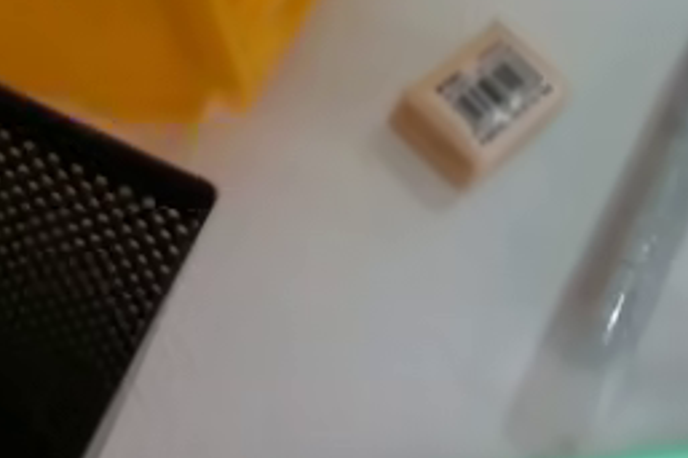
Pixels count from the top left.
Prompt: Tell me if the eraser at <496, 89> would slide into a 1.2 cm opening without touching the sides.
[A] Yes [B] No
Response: B

